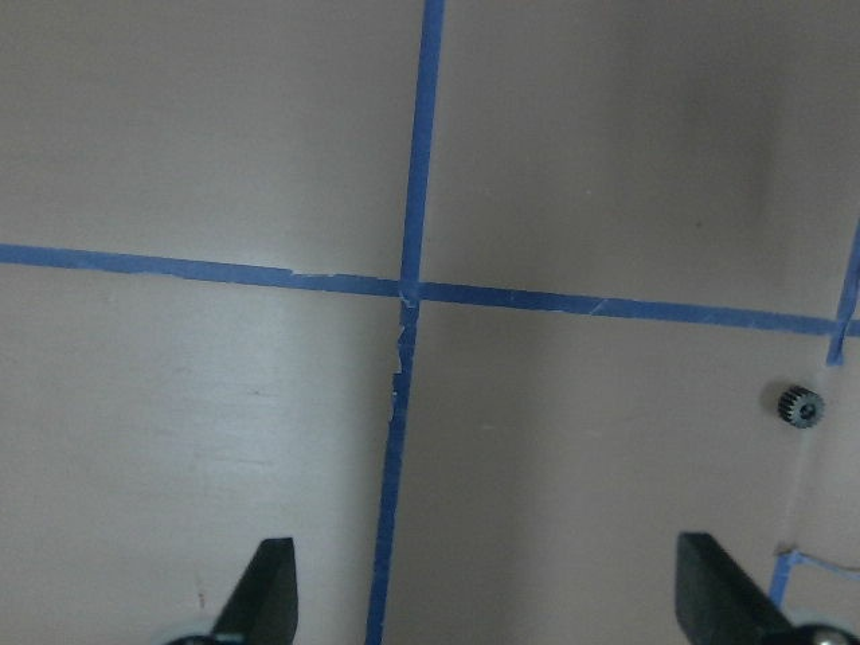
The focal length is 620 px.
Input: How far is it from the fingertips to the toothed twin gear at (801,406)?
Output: It measures 27.0 cm.
